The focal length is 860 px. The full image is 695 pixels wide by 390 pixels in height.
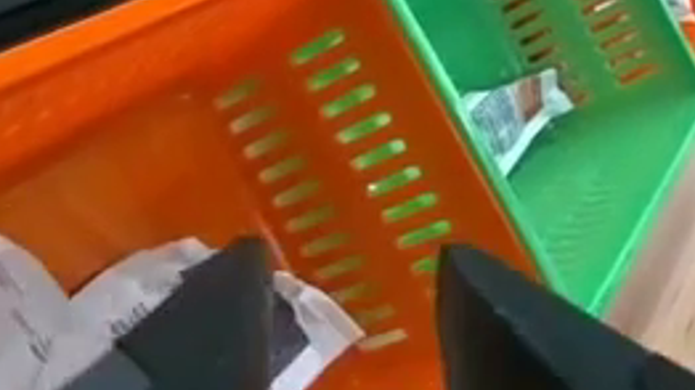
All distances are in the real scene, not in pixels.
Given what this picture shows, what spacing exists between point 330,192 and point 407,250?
0.075 ft

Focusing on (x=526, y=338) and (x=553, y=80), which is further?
(x=553, y=80)

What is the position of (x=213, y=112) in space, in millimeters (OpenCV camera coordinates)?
(-33, -20, 206)

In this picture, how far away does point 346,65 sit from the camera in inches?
7.52

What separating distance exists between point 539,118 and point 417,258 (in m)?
0.13

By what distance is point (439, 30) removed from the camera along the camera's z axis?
29.7 centimetres

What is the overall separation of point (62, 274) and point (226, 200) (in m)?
0.05

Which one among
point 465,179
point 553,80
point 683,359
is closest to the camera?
point 465,179

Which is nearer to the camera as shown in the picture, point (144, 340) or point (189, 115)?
point (144, 340)

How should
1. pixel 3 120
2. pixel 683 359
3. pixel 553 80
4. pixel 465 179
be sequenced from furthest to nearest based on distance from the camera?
pixel 683 359 > pixel 553 80 > pixel 465 179 > pixel 3 120

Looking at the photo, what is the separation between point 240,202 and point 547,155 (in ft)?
0.46

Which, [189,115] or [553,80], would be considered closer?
[189,115]

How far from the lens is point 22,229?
0.17 meters

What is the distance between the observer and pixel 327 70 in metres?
0.19

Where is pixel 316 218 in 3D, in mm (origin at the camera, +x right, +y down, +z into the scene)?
(-8, 5, 210)

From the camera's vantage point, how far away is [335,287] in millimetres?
212

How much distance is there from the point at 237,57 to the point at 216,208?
0.04m

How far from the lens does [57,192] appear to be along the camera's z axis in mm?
172

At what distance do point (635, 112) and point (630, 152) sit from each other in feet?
0.11

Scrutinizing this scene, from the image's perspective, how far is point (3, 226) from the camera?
16.2 centimetres

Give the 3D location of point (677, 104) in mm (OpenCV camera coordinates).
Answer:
(113, -31, 302)

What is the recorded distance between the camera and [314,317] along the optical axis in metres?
0.20

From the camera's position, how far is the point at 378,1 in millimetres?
182
